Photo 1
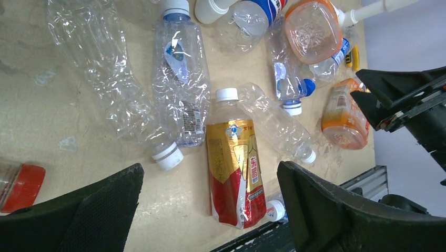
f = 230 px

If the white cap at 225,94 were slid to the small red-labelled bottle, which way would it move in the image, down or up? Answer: Down
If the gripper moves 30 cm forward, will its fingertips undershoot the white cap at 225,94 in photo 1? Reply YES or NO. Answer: NO
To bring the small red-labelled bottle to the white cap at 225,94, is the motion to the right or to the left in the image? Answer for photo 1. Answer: Right
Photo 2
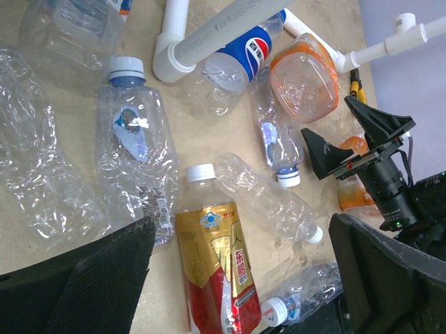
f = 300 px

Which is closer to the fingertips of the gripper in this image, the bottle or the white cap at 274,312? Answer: The bottle
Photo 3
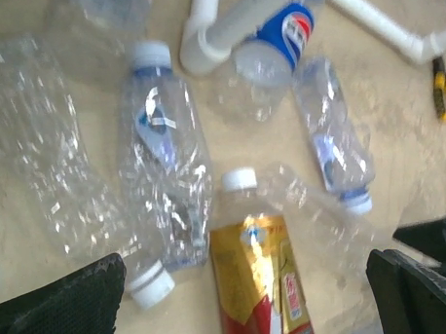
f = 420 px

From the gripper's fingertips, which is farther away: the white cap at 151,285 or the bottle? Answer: The bottle
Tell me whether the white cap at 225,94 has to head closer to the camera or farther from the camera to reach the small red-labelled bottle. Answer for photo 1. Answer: Closer
